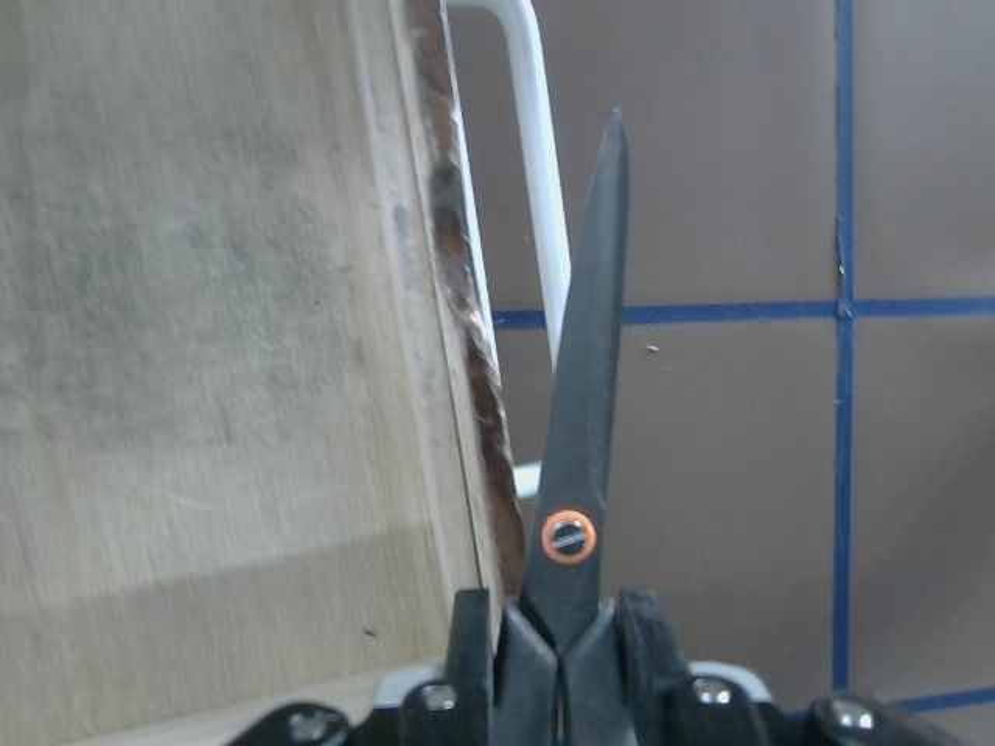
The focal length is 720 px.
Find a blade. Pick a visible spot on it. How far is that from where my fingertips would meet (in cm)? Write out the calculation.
Where the fingertips would meet: pixel (553, 633), depth ≈ 16.0 cm
Blade: pixel (557, 602), depth ≈ 14.3 cm
Ahead = object depth - fingertip depth = 14.3 - 16.0 = -1.7 cm
Right of the fingertips ≈ -0.1 cm
Down from the fingertips ≈ -1.2 cm
Total distance = √(ahead² + right² + down²) = √((-1.7)² + (-0.1)² + (-1.2)²) = 2.1 cm
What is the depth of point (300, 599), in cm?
26.2
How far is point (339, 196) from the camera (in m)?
0.253
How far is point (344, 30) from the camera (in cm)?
24.8
